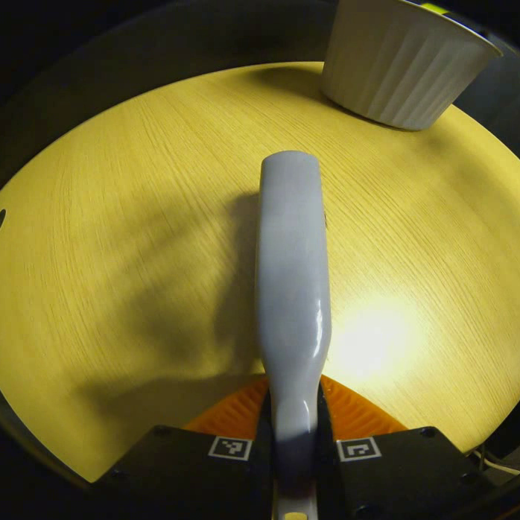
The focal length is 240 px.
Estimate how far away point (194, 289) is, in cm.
16.4
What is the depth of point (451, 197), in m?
0.243
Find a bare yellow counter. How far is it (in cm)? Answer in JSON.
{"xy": [118, 246], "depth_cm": 16.1}
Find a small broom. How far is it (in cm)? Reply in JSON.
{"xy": [292, 283], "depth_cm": 11.0}
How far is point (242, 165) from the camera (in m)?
0.205
